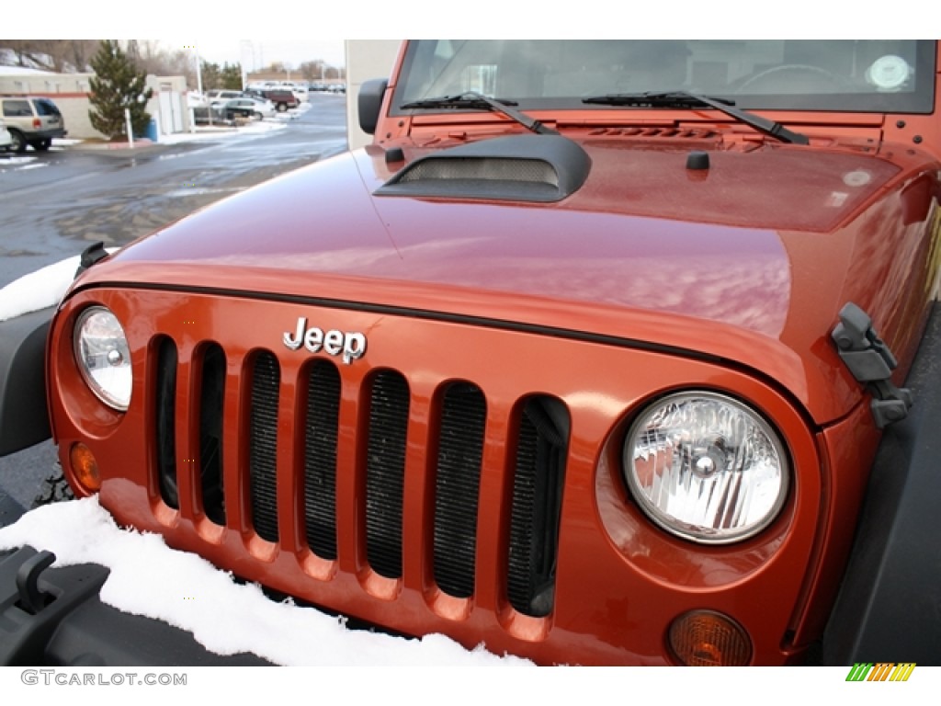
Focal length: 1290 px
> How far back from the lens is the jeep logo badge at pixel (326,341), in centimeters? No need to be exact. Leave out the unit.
182
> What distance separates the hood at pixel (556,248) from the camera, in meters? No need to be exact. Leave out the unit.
1.85
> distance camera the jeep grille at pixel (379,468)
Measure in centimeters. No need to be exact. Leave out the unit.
187
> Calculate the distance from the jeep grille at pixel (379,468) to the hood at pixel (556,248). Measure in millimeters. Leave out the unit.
407
